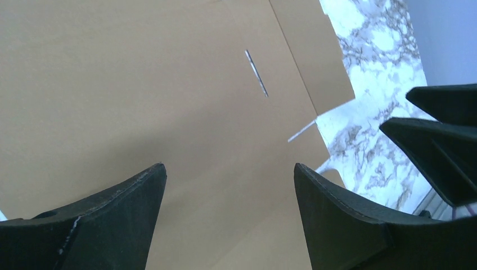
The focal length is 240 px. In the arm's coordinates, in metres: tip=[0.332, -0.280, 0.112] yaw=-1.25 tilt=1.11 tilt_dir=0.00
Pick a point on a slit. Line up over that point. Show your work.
Slit: pixel (247, 53)
Going straight down, the gripper lands at: (177, 170)
Offset right in the image ≈ 0.077 m
Offset up in the image ≈ 0.136 m
Image right, in the arm's axes = (cos(yaw), sin(yaw)) = (cos(-1.25), sin(-1.25)) = (0.315, -0.949)
Image up, in the arm's axes = (-sin(yaw), cos(yaw)) = (0.949, 0.315)
Move = offset right * image right + offset up * image up = 0.077 * (0.315, -0.949) + 0.136 * (0.949, 0.315) = (0.153, -0.030) m
Goal = tip + move = (0.332, -0.280) + (0.153, -0.030) = (0.485, -0.310) m
Distance to move = sqrt(0.153^2 + (-0.030)^2) = 0.156 m
Lined up before the move (within 0.02 m)? 0.156 >= 0.02, so no
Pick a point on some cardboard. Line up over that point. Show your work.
Cardboard: pixel (131, 93)
Going straight down, the gripper lands at: (177, 170)
Offset right in the image ≈ -0.045 m
Offset up in the image ≈ 0.068 m
Image right, in the arm's axes = (cos(yaw), sin(yaw)) = (cos(-1.25), sin(-1.25)) = (0.315, -0.949)
Image up, in the arm's axes = (-sin(yaw), cos(yaw)) = (0.949, 0.315)
Move = offset right * image right + offset up * image up = -0.045 * (0.315, -0.949) + 0.068 * (0.949, 0.315) = (0.050, 0.064) m
Goal = tip + move = (0.332, -0.280) + (0.050, 0.064) = (0.382, -0.216) m
Distance to move = sqrt(0.050^2 + 0.064^2) = 0.081 m
Lined up before the move (within 0.02 m)? 0.081 >= 0.02, so no
